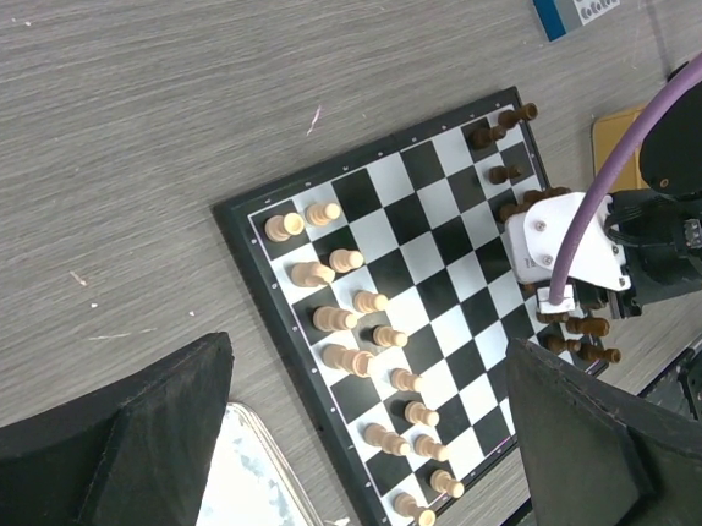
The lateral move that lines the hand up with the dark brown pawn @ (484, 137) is 9 centimetres right.
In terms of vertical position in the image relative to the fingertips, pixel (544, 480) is further down.
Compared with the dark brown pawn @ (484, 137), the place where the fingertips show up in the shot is lower.
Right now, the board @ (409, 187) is 27 centimetres from the gripper tips.
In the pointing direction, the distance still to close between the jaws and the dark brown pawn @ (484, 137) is 28 centimetres.
